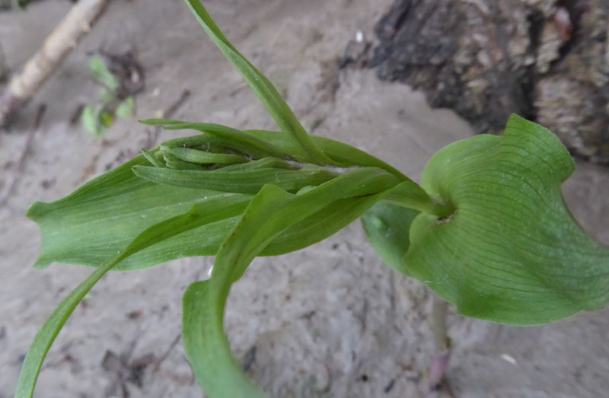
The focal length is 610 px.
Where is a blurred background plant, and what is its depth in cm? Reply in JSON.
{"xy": [113, 90], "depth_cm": 31.5}
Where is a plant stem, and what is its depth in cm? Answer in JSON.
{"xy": [440, 348], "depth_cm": 17.6}
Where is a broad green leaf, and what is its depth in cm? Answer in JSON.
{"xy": [149, 205], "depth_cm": 14.1}
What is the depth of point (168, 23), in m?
0.34
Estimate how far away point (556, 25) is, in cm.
18.9
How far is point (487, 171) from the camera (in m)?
0.14
